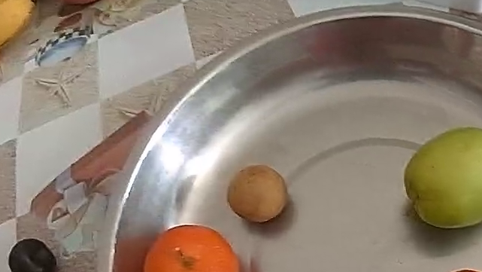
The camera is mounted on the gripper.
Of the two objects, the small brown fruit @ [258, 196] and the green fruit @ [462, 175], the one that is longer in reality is the green fruit.
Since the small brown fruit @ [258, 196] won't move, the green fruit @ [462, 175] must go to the left in the image to meet it.
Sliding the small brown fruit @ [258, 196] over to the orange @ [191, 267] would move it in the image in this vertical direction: down.
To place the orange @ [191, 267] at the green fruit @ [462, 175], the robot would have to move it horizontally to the right in the image.
